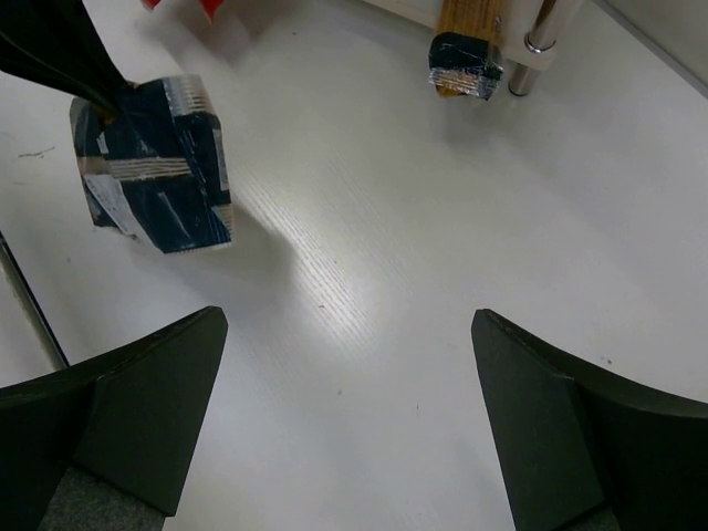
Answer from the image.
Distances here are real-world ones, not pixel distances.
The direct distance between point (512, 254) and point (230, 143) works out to 12.6 inches.
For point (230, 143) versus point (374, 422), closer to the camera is point (374, 422).
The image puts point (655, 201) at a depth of 17.0 inches.
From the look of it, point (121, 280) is 17.1 inches from the camera.
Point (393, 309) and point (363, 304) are 1.1 inches apart.
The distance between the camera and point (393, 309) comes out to 16.3 inches.
